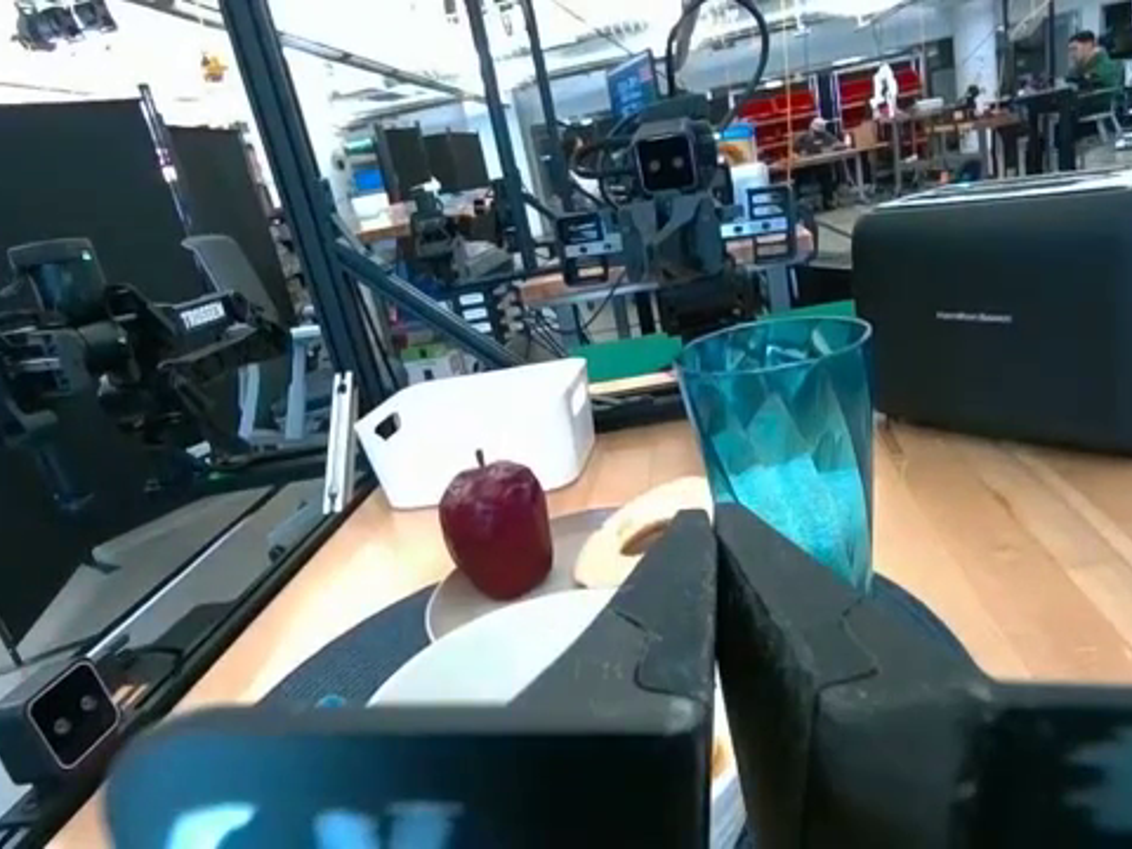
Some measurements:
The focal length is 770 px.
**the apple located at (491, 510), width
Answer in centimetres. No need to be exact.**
Around 8 cm across.

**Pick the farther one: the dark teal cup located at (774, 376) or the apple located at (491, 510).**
The more distant is the apple.

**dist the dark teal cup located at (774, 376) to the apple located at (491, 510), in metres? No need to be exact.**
Roughly 0.22 m in a straight line.

